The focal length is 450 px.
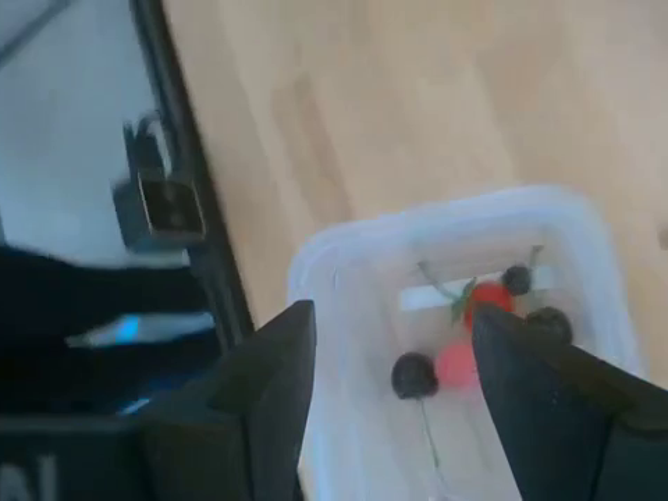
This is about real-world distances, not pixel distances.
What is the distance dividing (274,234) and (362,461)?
5.91 inches

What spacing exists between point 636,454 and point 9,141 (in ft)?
6.42

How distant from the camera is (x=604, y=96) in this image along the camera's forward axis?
211 mm

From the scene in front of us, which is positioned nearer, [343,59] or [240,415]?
[240,415]

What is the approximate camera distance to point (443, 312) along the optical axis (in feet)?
0.80

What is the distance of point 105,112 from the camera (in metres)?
1.41

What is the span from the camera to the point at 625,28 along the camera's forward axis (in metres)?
0.21

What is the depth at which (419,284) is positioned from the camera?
0.25 metres

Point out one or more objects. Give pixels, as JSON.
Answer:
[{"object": "clear tupperware", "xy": [569, 237]}]

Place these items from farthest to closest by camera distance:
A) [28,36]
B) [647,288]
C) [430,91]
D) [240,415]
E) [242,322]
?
[28,36], [242,322], [430,91], [647,288], [240,415]

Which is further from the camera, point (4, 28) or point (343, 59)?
point (4, 28)

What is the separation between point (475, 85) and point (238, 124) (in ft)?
0.52

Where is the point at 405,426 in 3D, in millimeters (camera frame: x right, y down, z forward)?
(41, 101, 255)

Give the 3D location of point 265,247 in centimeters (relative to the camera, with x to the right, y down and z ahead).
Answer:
(-4.5, -0.2, 30.2)

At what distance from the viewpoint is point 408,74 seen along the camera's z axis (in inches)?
10.14

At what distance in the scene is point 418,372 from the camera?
23.5 centimetres

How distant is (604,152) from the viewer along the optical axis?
0.21 metres
